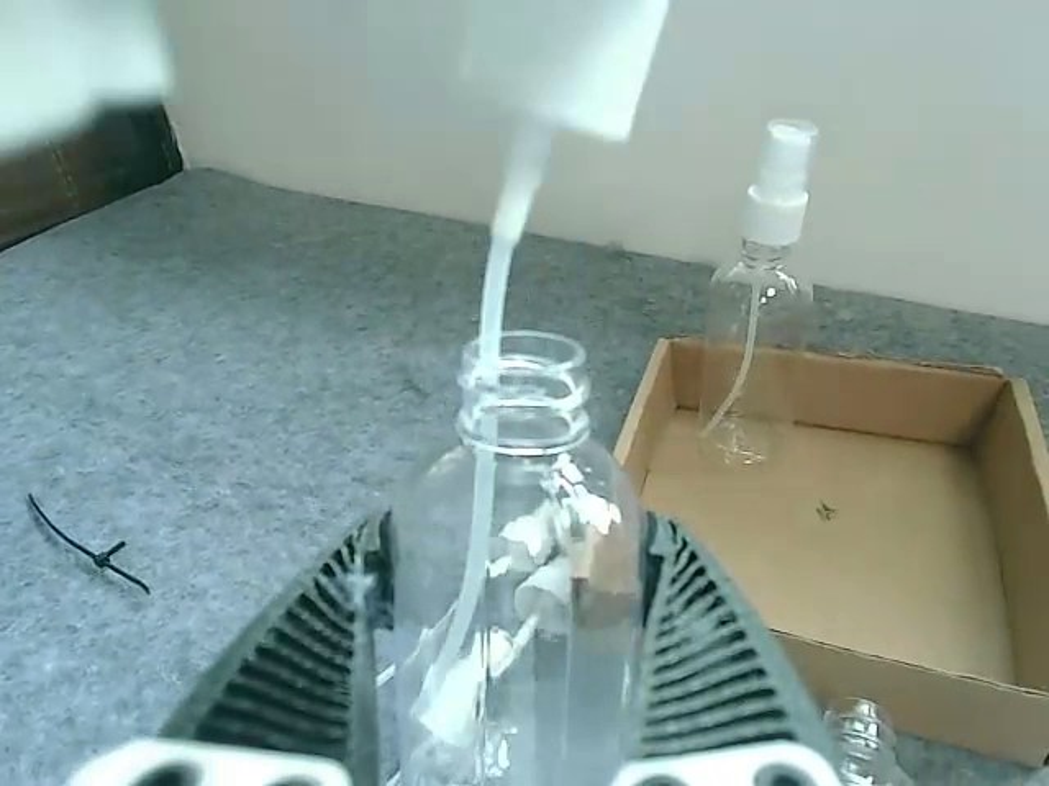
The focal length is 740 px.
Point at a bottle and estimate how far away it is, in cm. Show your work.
Pixel: (759, 303)
Opposite edges: (711, 288), (812, 296)
Size in the image = √((812 − 711)² + (296 − 288)²) = 101 px
Physical size ≈ 4.0 cm
Distance from the camera = focal length × physical size / size in the image = 740 × 4.0 / 101 = 29.3 cm
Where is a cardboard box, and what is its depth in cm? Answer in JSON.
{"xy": [887, 544], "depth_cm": 29.6}
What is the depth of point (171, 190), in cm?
66.9
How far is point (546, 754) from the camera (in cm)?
11.6
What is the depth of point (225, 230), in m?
0.593
